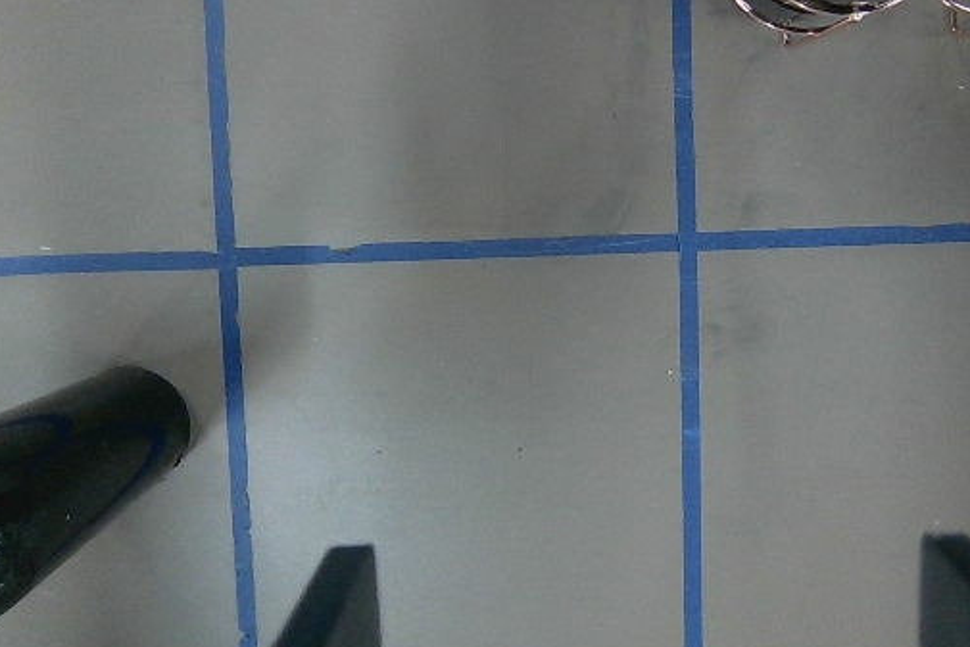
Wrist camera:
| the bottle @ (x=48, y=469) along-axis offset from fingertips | 19 cm. |
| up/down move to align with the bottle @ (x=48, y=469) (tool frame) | Down by 6 cm. |
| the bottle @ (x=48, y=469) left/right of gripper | Left. |
